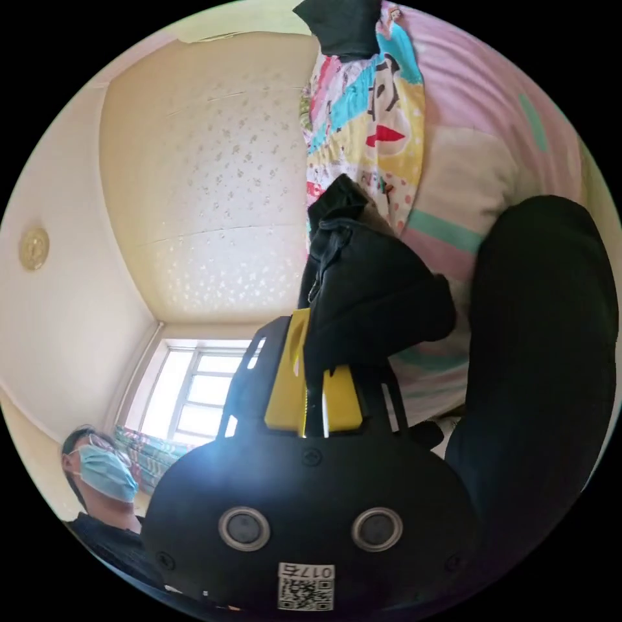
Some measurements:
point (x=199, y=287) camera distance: 2.39 metres.
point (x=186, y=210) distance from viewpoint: 1.63 metres.
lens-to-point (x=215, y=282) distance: 2.36 metres.
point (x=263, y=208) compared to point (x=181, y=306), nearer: Point (x=263, y=208).
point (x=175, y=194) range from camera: 1.46 metres.
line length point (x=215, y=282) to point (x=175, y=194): 1.31 metres.
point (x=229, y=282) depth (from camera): 2.39 metres.
